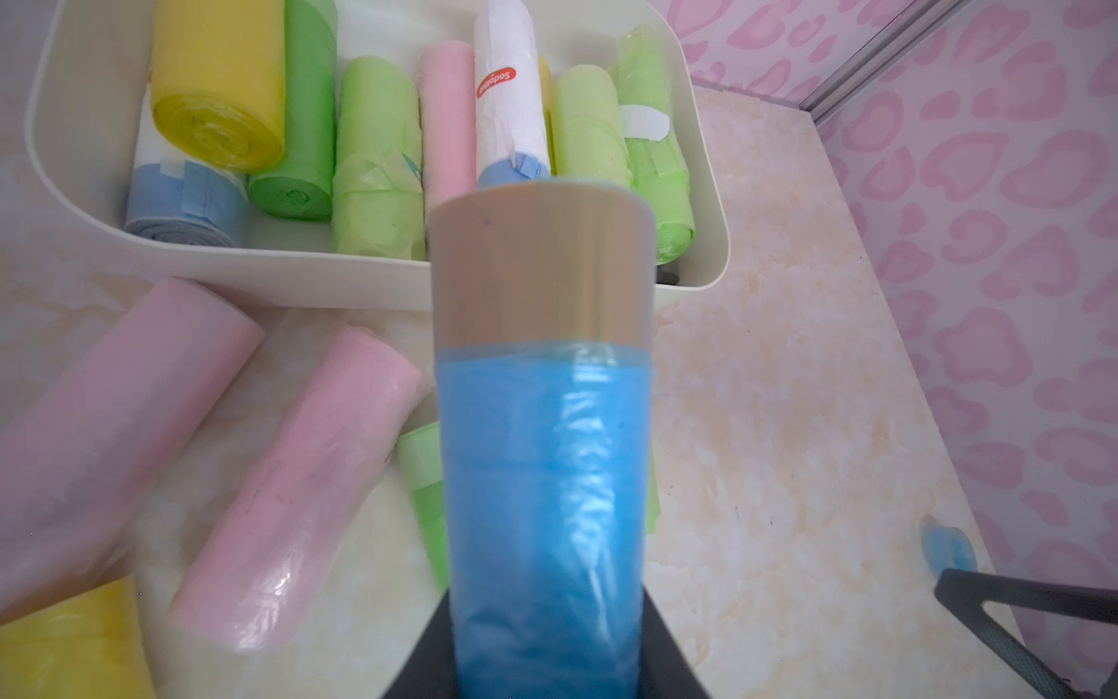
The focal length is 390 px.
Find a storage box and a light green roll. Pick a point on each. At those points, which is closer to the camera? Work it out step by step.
Storage box: pixel (83, 110), depth ≈ 16.8 cm
Light green roll: pixel (378, 190), depth ≈ 21.8 cm
Compare the depths: 16.8 < 21.8
Answer: storage box
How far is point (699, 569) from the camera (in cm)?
29.0
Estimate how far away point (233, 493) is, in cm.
19.8
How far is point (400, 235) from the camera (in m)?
0.219
